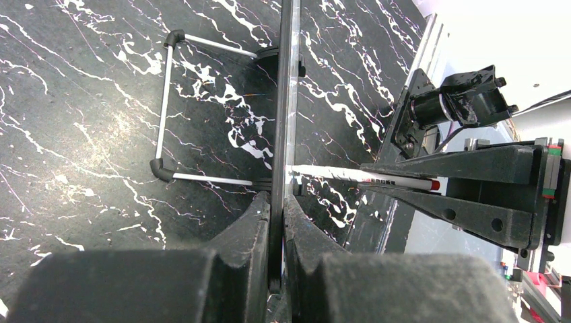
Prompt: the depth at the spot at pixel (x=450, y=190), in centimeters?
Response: The spot at pixel (x=450, y=190) sits about 23 centimeters away.

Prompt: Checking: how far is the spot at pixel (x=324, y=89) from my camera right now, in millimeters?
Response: 422 millimeters from the camera.

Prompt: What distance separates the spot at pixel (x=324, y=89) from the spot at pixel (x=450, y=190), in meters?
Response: Approximately 0.24 meters.

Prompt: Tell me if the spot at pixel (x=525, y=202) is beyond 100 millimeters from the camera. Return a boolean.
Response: True

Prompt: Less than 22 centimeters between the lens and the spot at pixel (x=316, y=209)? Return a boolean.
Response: False

